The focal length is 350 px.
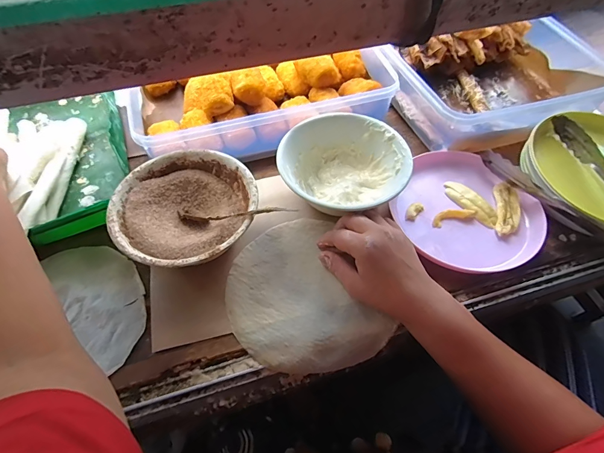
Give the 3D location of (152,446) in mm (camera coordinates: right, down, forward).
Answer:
(-283, 418, 667)

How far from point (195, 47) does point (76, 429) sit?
0.682ft

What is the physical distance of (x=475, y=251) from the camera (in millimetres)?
418

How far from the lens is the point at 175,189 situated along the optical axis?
42.2 centimetres

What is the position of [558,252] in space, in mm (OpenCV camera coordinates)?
(298, 30, 408)

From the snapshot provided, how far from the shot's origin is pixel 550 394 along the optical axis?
331 mm

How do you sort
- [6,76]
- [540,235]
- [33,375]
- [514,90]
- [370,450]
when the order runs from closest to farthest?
[6,76]
[33,375]
[540,235]
[370,450]
[514,90]

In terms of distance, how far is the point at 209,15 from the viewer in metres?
0.10

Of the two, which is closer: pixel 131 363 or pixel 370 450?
pixel 131 363

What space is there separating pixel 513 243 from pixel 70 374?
44.8 cm

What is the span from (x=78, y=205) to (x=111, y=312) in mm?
161

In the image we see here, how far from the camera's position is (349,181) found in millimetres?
464

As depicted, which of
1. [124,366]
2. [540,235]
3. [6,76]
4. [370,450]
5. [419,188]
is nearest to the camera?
[6,76]

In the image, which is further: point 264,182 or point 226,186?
point 264,182

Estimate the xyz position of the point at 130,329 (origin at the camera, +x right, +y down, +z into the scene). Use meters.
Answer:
(-0.175, 0.105, 0.359)

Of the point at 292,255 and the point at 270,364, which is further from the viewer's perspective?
the point at 292,255

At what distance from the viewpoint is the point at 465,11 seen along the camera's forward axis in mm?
122

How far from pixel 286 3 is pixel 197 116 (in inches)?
16.62

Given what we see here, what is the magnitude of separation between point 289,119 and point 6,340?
0.40 metres

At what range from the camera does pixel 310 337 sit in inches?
13.88

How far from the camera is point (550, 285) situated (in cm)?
39.9

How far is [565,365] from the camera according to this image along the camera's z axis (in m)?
0.47

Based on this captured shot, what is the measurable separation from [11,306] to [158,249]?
131 millimetres
